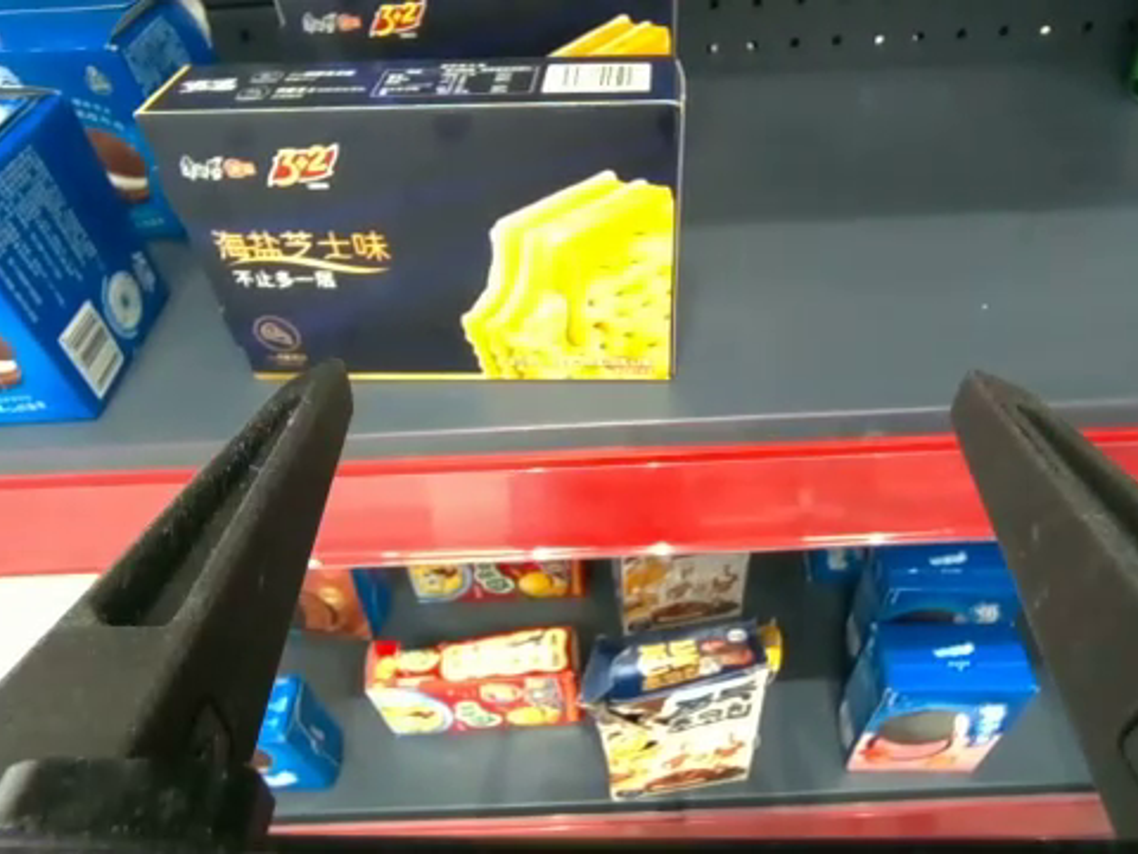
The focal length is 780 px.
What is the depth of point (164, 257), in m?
0.35
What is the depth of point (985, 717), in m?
0.51
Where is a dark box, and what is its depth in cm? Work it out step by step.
Position in the image: (430, 202)
Edge pixels: (186, 219), (676, 219)
Span in the image = 676 - 186 = 490 px
True span ≈ 15.4 cm
Distance = focal length * true span / span in the image = 780 * 15.4 / 490 = 24.5 cm
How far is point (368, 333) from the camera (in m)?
0.27
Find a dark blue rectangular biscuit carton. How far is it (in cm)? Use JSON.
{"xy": [940, 689], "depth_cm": 49.7}
